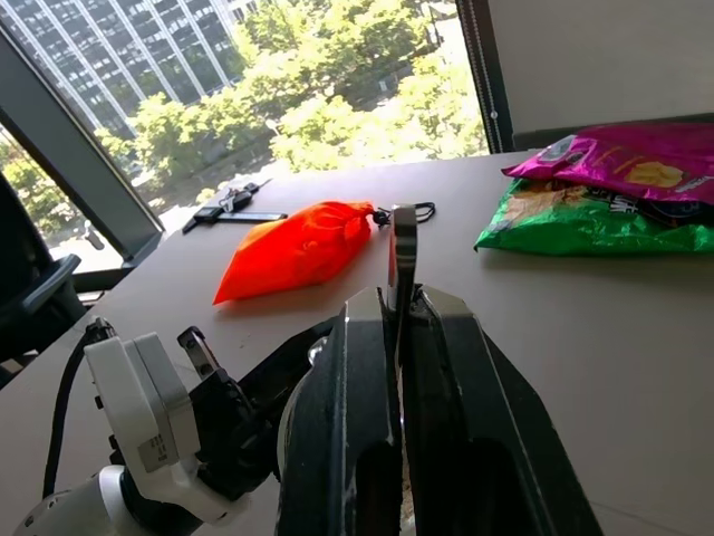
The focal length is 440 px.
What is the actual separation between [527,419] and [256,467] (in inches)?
6.81

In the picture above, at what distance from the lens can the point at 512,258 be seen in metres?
0.410

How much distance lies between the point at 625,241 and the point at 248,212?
545 millimetres

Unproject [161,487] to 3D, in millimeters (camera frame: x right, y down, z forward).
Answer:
(-80, 82, 182)

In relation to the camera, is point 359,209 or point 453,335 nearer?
point 453,335

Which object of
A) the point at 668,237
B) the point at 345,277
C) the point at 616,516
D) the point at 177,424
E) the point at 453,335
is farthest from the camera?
the point at 345,277

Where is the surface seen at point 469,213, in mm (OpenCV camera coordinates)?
(121, -76, 480)

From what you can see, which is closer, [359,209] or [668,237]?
[668,237]

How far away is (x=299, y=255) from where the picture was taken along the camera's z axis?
473 mm

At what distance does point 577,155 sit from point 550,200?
59 millimetres

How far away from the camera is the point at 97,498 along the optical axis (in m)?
0.201

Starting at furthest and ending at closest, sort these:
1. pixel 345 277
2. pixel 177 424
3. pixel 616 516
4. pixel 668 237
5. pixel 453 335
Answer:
1. pixel 345 277
2. pixel 668 237
3. pixel 616 516
4. pixel 177 424
5. pixel 453 335

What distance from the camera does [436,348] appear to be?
0.233ft

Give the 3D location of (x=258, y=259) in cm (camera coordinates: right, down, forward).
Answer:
(-10.8, -2.7, 49.1)

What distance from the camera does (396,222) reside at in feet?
0.269

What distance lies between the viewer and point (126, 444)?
163mm

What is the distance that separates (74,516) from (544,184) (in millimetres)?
440

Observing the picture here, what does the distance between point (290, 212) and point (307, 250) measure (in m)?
0.198

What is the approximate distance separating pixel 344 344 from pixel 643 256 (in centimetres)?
36.7

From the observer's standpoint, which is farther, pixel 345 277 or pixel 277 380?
pixel 345 277

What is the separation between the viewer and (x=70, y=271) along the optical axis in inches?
36.07

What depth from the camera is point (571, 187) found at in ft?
1.354

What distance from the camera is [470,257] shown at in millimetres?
433
